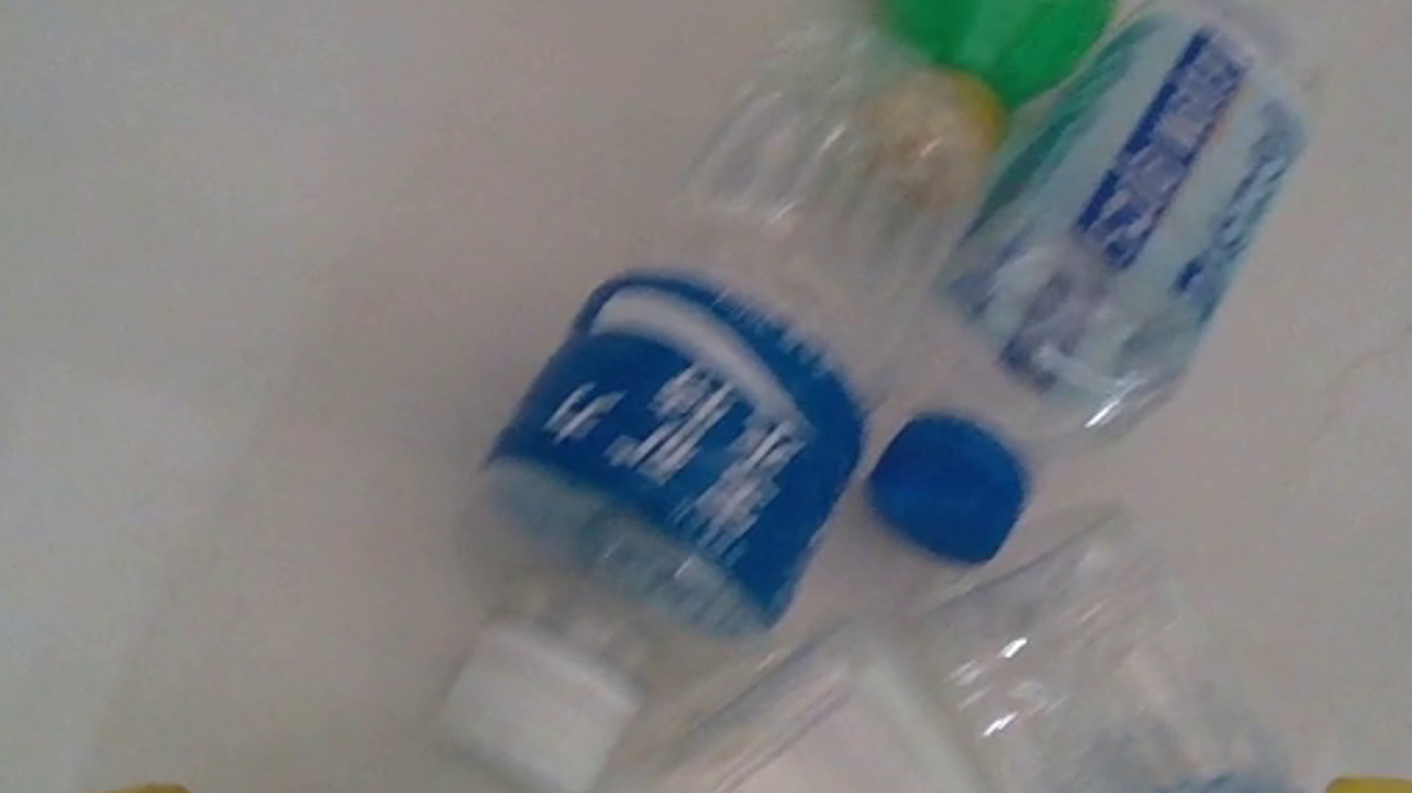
To make the blue cap located at [947, 481]'s bounding box enclose the white-capped bottle located at [669, 467] as well, do you extend it on the right or left side? Format: JSON
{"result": "left"}
Counting objects from the left edge of the photo, would the blue cap located at [947, 481] be counted before the white-capped bottle located at [669, 467]? Format: JSON
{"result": "no"}
